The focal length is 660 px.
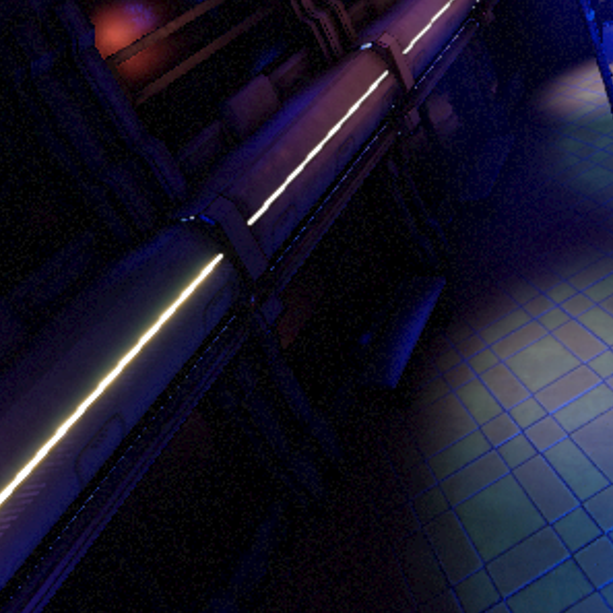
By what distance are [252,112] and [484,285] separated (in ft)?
17.9

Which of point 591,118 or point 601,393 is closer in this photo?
point 601,393

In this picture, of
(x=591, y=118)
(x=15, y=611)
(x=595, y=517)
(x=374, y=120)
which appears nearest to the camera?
(x=15, y=611)

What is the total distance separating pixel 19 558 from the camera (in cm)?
603

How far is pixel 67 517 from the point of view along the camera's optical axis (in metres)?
6.71

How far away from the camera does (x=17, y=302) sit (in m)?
6.85

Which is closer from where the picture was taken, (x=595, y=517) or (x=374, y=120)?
(x=595, y=517)

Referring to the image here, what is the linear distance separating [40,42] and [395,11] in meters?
7.42

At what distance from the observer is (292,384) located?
32.1ft

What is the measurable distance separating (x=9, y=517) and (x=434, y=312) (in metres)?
7.69

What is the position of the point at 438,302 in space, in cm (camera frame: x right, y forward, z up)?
(228, 1141, 15)

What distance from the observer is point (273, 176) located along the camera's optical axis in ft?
27.2

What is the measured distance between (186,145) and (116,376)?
3356 mm

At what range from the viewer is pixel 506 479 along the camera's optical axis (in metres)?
8.89

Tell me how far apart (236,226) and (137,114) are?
2.09 m

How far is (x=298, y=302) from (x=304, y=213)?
2.01 metres

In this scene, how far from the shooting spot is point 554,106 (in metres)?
16.3

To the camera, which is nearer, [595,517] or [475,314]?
[595,517]

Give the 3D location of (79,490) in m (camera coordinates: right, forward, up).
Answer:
(-2.00, 6.48, -1.54)

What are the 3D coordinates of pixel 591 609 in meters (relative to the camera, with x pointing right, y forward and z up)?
(2.91, 7.33, -2.97)

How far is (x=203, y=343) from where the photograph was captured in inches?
313

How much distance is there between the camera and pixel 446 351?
36.7 feet

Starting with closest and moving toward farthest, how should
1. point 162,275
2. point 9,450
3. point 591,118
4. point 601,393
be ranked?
1. point 9,450
2. point 162,275
3. point 601,393
4. point 591,118
